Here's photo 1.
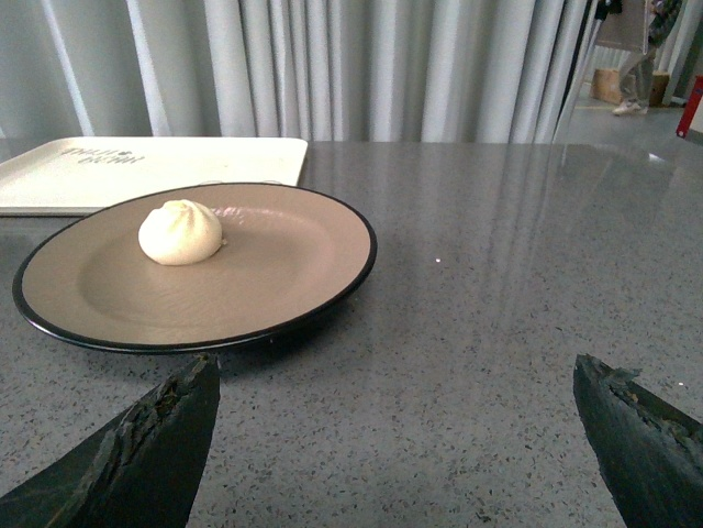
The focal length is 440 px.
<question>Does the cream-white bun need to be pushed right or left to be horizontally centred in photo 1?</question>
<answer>Right.</answer>
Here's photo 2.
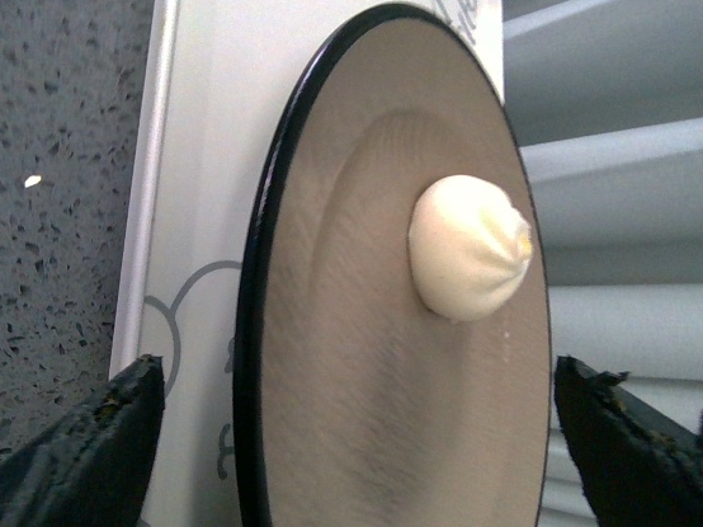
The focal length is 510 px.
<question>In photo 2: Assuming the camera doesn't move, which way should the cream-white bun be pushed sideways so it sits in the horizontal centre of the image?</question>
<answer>Left.</answer>
